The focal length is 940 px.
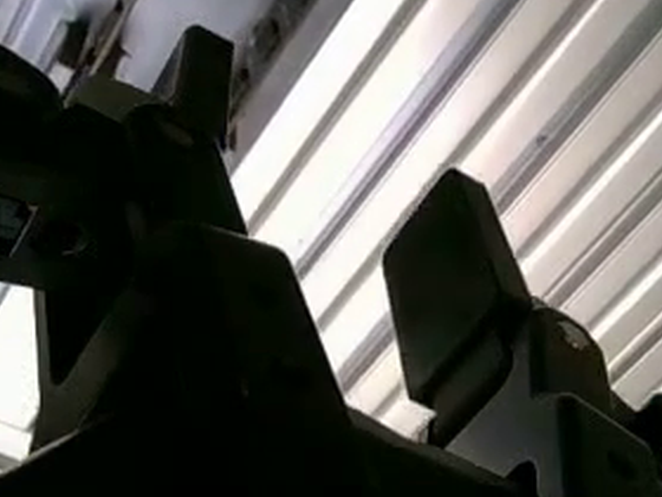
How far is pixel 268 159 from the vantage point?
0.884 feet

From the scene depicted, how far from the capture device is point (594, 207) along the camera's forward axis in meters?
0.290

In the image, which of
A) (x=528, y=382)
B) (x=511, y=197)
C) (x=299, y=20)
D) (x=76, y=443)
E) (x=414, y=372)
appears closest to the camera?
(x=76, y=443)

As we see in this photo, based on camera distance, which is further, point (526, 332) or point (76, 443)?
point (526, 332)

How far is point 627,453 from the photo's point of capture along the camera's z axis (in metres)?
0.097

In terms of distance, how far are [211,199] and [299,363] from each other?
28 mm

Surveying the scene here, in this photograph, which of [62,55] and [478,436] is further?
[62,55]

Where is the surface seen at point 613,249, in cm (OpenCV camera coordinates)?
(8.9, 0.0, 30.1)

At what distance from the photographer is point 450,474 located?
0.090m

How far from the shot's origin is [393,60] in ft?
0.842

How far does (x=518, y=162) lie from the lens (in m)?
0.279

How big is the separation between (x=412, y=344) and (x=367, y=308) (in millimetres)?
165

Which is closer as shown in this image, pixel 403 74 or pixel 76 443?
pixel 76 443

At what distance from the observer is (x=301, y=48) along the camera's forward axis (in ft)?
0.817

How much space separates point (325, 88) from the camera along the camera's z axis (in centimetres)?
25.8

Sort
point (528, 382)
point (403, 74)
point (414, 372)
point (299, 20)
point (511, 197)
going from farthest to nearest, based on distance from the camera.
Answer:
point (511, 197) → point (403, 74) → point (299, 20) → point (414, 372) → point (528, 382)

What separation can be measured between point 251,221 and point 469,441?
172mm

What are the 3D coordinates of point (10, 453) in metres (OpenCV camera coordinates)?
(-0.113, 0.072, 0.329)

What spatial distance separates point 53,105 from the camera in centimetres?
10.9

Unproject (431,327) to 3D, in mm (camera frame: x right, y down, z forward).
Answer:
(14, 11, 137)

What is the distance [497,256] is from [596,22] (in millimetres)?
145

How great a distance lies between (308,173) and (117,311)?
181mm

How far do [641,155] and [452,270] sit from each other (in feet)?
0.539
